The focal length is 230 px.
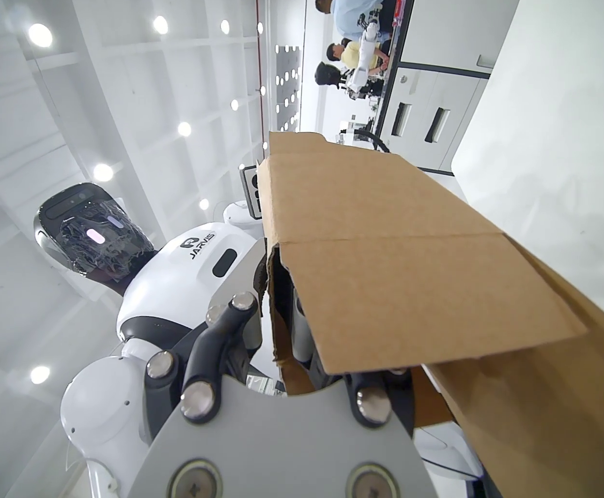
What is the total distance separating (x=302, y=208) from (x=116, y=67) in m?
4.392

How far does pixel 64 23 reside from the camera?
223.2 cm

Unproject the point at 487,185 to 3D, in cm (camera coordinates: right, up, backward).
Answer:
(37.9, 12.9, -46.8)

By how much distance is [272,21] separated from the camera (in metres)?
5.293

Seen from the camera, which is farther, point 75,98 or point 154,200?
point 154,200

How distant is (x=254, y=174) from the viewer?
0.280 meters

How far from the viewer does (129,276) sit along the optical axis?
0.480 metres

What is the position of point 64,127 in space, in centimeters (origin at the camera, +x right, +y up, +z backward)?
(-286.7, 147.0, -249.2)

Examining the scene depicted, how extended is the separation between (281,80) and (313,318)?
24.721 ft

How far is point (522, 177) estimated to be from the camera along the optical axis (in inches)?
14.55

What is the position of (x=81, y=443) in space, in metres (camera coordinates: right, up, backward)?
(-0.265, -0.234, -0.247)

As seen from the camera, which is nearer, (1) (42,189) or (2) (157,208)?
(1) (42,189)

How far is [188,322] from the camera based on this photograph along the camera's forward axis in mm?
346

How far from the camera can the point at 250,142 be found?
19.256ft

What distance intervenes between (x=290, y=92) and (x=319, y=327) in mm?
7444

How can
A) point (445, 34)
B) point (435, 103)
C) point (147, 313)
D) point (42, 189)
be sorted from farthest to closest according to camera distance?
1. point (42, 189)
2. point (435, 103)
3. point (445, 34)
4. point (147, 313)

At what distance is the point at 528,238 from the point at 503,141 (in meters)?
0.233

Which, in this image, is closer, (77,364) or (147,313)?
(147,313)

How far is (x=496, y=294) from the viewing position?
0.073 meters

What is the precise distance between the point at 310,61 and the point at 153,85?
394.2 cm

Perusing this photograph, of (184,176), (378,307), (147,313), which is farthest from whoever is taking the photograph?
(184,176)

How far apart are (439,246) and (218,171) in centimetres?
542.9

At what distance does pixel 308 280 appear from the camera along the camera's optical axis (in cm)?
7.3
